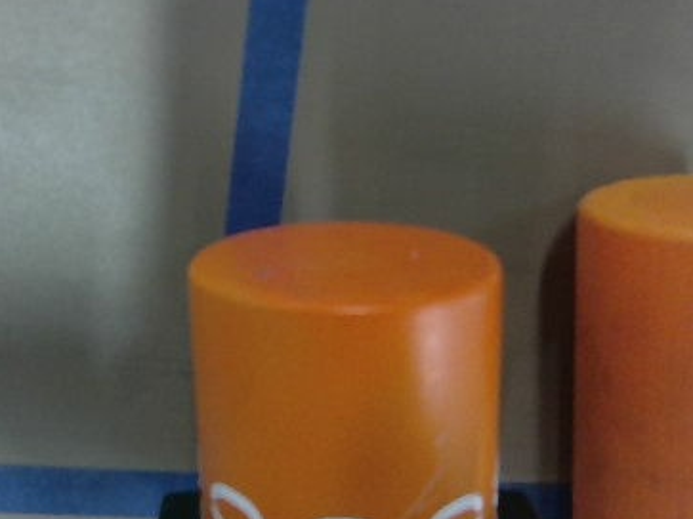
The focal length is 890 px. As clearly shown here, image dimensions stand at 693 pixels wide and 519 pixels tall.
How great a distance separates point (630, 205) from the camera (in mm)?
159

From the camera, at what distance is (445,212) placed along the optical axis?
0.558 ft

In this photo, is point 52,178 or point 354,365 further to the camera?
point 52,178

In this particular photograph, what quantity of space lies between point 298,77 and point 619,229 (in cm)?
6.0

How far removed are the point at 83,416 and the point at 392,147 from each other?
77 millimetres

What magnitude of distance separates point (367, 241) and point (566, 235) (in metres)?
0.053

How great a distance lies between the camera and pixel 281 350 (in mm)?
116

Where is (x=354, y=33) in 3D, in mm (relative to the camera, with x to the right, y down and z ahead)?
(1, -40, 157)

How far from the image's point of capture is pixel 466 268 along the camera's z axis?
0.130 metres

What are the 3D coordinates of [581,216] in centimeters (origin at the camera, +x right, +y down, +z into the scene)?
(4.1, -0.8, 15.9)

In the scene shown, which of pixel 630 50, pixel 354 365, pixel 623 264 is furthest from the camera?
pixel 630 50

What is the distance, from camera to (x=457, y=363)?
0.397 ft

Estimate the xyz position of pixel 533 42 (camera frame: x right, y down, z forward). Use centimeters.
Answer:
(3.4, -4.0, 16.5)

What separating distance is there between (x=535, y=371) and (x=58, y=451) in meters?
0.096

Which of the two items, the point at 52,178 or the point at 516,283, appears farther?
the point at 516,283

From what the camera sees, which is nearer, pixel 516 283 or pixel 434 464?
pixel 434 464

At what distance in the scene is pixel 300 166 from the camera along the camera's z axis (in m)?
0.161

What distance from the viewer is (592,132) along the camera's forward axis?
17.3 centimetres

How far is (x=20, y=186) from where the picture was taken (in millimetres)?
150

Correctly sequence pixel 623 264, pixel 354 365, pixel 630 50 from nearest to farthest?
pixel 354 365
pixel 623 264
pixel 630 50

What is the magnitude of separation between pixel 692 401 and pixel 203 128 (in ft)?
0.305

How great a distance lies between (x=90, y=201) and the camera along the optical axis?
0.504 feet

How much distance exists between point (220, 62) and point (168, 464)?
0.254 ft
